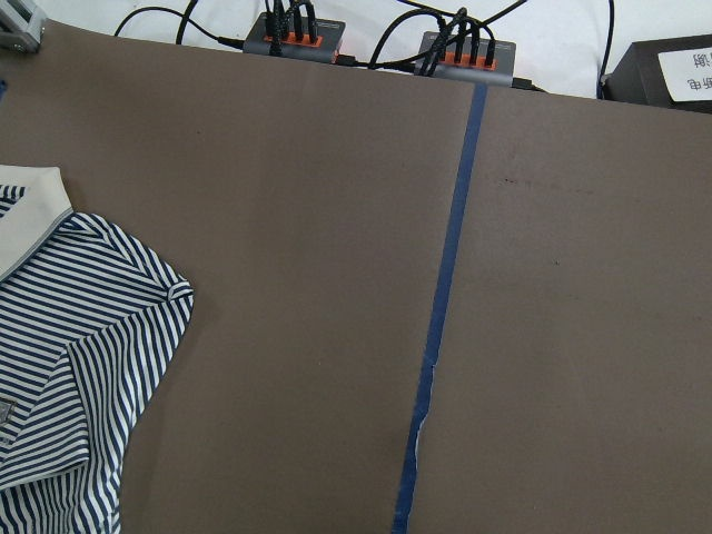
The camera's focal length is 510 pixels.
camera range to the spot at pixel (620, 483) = 32.7 cm
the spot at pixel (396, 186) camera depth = 39.0 cm
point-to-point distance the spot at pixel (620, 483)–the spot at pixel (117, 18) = 65.0 cm
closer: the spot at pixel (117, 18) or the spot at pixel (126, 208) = the spot at pixel (126, 208)
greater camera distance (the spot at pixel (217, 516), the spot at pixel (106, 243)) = the spot at pixel (106, 243)
